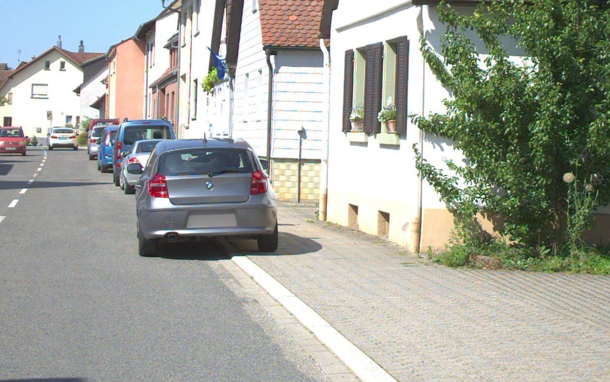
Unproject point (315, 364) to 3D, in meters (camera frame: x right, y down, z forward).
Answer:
(0.07, 1.11, 9.34)

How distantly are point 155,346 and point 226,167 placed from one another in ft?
24.3

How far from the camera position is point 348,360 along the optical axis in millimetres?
9420

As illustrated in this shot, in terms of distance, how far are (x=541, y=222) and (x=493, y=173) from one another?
0.79m

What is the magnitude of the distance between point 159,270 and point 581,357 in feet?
22.3

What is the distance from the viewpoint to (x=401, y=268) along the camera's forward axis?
50.9 feet

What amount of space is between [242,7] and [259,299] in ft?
91.1

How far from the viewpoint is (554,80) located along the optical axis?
52.3 ft

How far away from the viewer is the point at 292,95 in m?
30.7

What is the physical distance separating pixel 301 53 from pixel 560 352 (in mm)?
21361

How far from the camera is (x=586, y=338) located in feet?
33.8

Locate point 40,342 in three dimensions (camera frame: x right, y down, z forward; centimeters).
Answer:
(-186, 106, 1013)

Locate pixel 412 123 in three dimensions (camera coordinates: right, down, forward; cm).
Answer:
(142, -89, 1914)

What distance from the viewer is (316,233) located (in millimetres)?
20136

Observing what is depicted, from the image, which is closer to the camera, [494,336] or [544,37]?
[494,336]

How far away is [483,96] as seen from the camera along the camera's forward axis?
662 inches

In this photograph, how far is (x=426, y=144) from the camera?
1699cm

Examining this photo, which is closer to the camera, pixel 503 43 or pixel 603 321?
pixel 603 321

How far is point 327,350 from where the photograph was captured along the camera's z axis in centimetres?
982

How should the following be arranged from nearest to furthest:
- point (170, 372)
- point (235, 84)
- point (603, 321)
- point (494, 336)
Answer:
1. point (170, 372)
2. point (494, 336)
3. point (603, 321)
4. point (235, 84)

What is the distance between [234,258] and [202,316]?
5408mm

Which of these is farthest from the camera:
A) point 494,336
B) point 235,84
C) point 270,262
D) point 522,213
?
point 235,84

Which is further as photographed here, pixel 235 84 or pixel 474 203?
pixel 235 84
